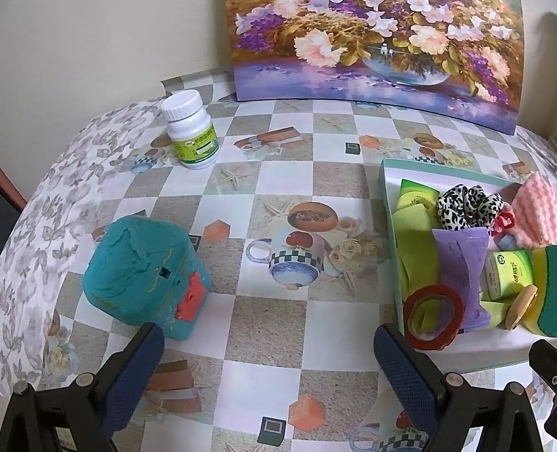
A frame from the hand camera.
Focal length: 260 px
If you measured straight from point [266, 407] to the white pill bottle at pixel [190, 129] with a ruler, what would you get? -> 0.302 m
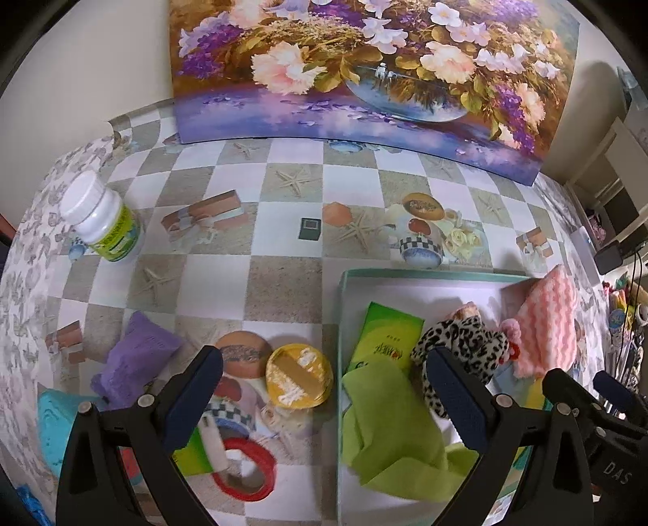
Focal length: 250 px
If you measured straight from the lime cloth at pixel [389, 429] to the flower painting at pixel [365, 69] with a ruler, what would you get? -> 0.365 m
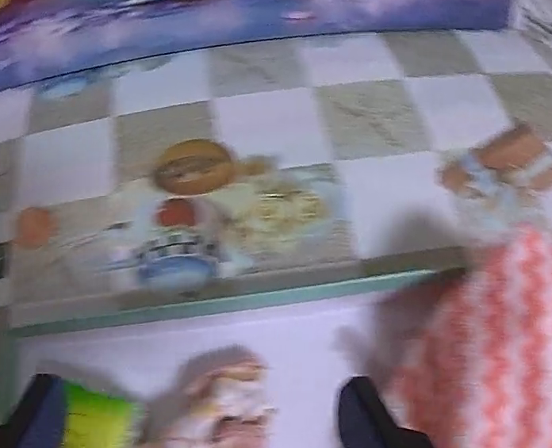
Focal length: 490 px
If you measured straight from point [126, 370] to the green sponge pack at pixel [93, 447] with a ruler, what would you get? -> 0.048 m
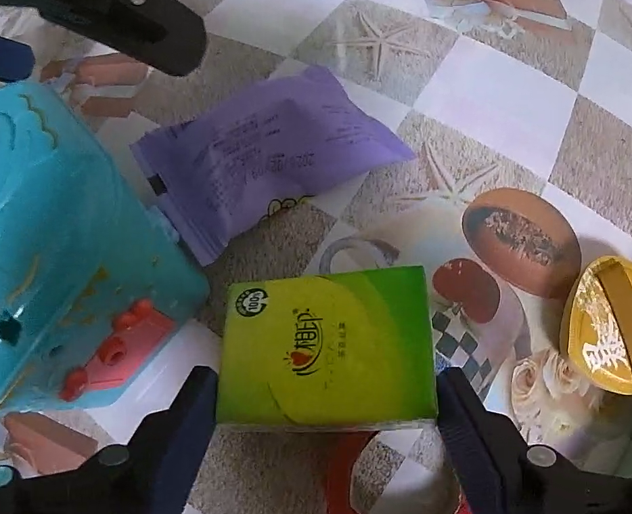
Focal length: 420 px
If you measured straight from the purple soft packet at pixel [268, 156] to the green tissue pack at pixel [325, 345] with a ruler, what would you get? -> 0.068 m
